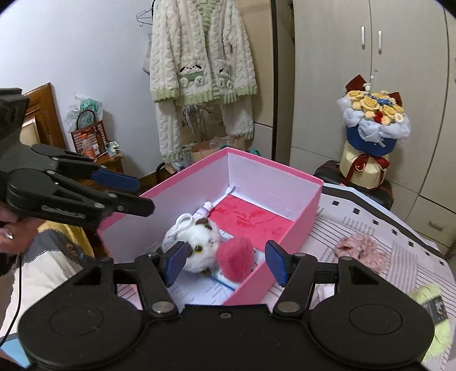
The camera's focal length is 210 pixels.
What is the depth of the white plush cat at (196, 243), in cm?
28.5
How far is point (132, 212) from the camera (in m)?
0.19
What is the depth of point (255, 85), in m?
1.02
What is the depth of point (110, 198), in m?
0.16
